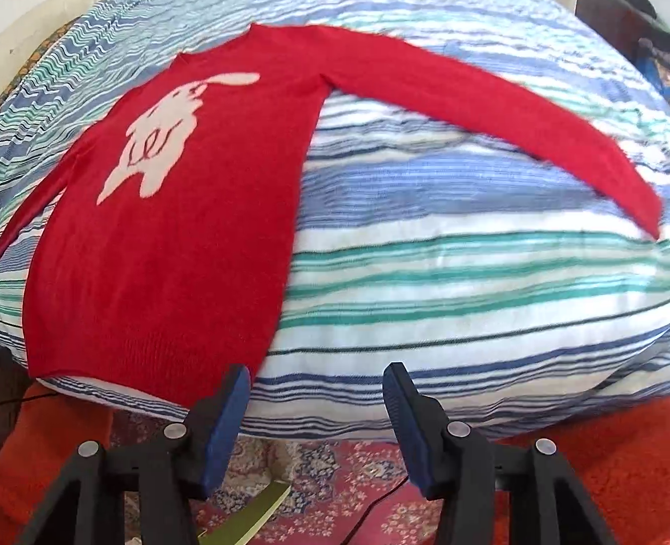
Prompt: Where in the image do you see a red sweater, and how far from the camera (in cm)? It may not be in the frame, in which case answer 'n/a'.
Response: (169, 247), 20.2 cm

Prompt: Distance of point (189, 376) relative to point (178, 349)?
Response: 1.9 cm

